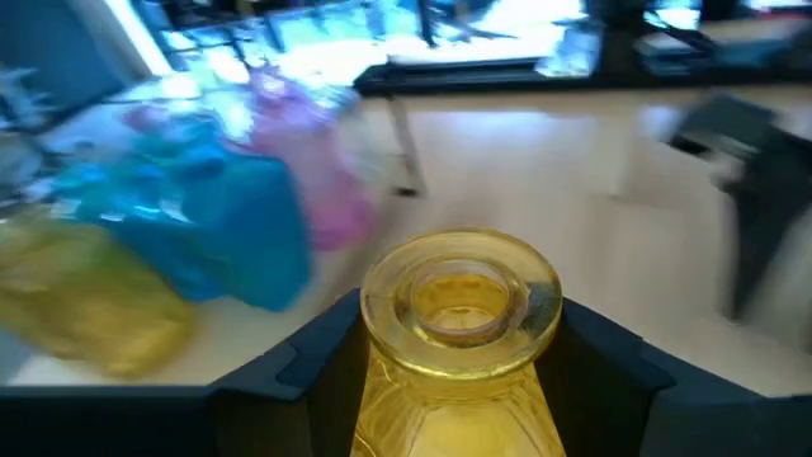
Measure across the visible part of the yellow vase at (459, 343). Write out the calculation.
Real span: about 3.6 cm
Opposite edges: (372, 343), (548, 343)
Span in pixels = 548 - 372 = 176 px
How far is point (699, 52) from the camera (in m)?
0.434
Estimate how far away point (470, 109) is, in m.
0.512
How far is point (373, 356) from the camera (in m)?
0.096
